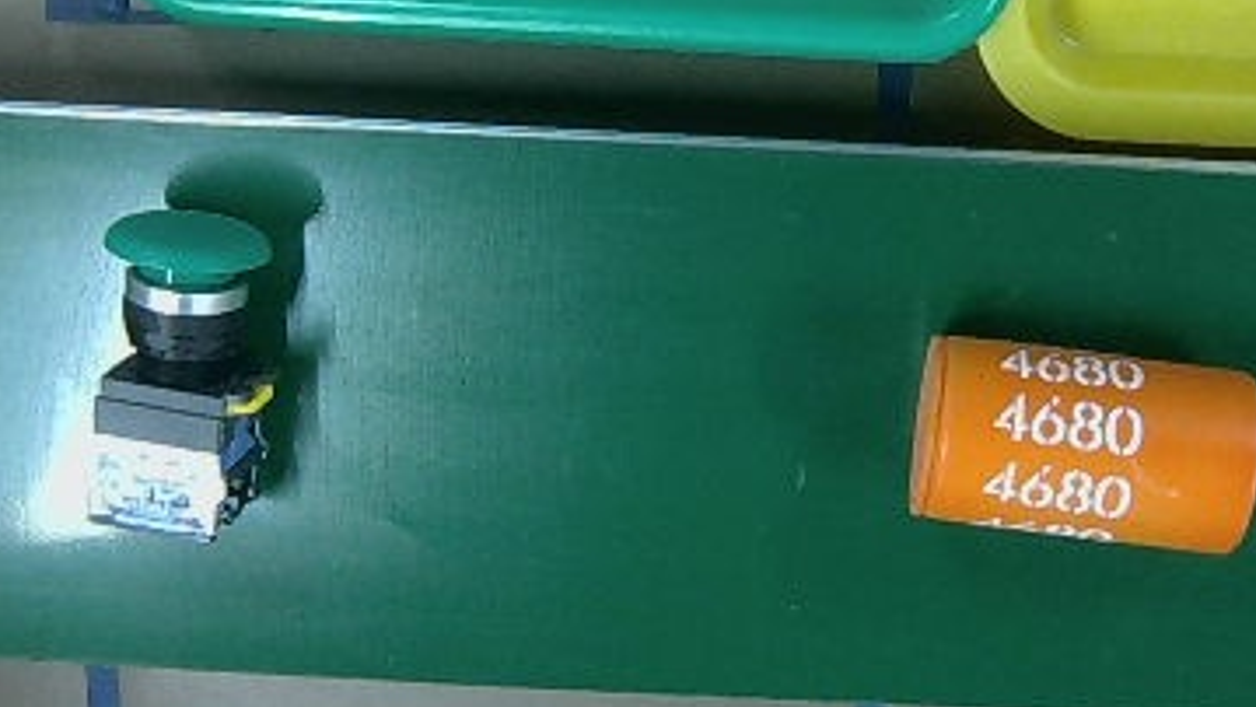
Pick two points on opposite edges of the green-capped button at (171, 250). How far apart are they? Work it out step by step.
Physical span ≈ 3.9 cm
Edges: (110, 250), (271, 250)
Span in the image = 271 - 110 = 161 px
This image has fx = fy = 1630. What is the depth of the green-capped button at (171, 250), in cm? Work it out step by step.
Distance from the camera = focal length * physical span / span in the image = 1630 * 3.9 / 161 = 39.5 cm
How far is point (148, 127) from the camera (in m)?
0.416
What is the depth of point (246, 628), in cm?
44.1
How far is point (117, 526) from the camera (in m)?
0.419
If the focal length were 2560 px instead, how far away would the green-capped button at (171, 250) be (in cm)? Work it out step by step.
Distance from the camera = focal length * physical span / span in the image = 2560 * 3.9 / 161 = 62.0 cm
